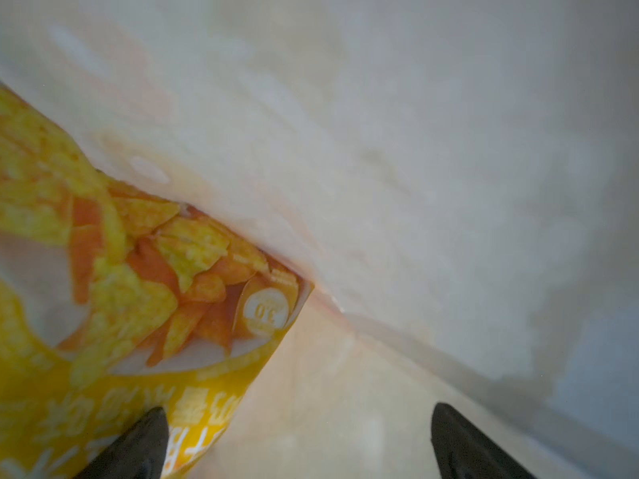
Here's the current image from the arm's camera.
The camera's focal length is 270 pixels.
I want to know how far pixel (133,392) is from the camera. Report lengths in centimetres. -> 7.8 centimetres, roughly.
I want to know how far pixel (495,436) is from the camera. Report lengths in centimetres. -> 15.9 centimetres, roughly.
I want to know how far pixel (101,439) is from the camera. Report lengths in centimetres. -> 6.9 centimetres, roughly.
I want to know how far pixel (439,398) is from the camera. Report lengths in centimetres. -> 18.3 centimetres, roughly.
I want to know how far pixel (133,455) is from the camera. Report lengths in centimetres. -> 6.5 centimetres, roughly.
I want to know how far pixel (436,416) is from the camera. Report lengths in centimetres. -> 8.8 centimetres, roughly.
